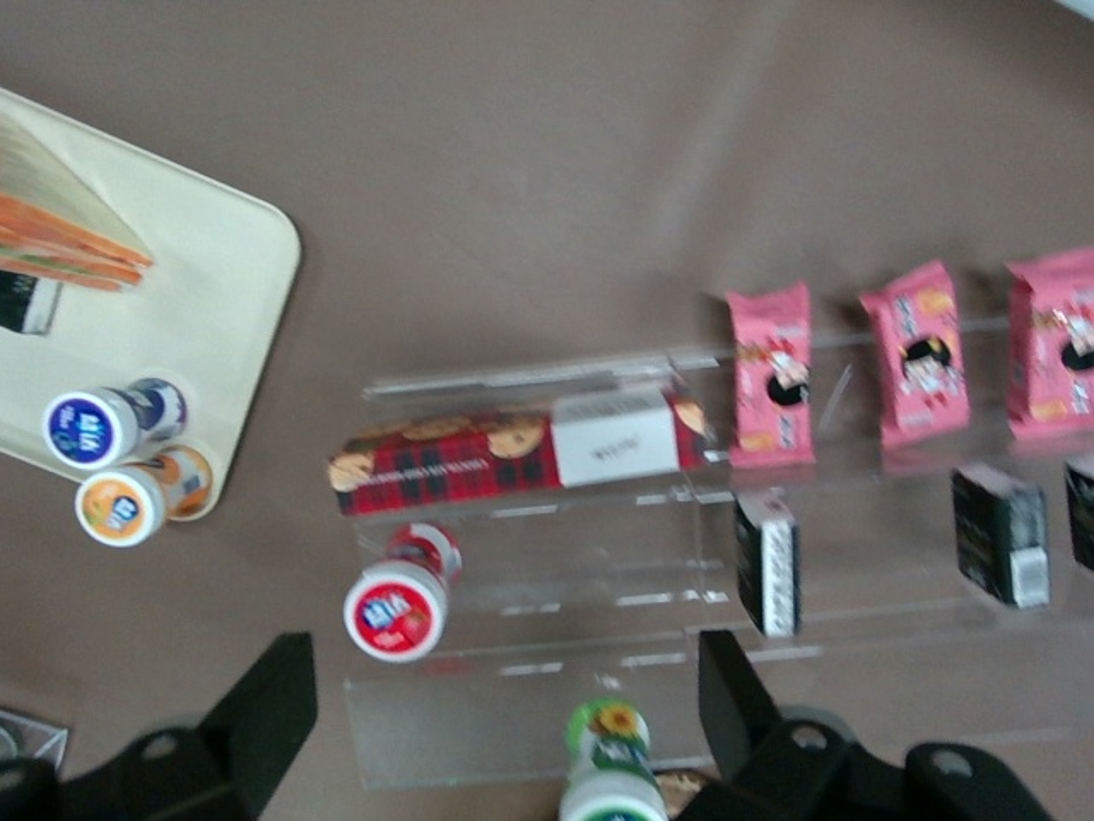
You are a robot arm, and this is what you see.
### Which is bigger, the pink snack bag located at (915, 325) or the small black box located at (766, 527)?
the pink snack bag

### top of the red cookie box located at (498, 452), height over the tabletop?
4 inches

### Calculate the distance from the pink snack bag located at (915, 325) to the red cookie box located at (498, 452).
11 inches

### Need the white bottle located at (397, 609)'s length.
4 inches

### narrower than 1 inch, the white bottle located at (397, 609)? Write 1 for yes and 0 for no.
0

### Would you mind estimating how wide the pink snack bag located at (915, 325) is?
2 inches

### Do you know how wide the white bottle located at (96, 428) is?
2 inches

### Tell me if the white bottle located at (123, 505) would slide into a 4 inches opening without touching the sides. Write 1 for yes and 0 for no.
1

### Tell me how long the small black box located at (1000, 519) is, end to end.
3 inches

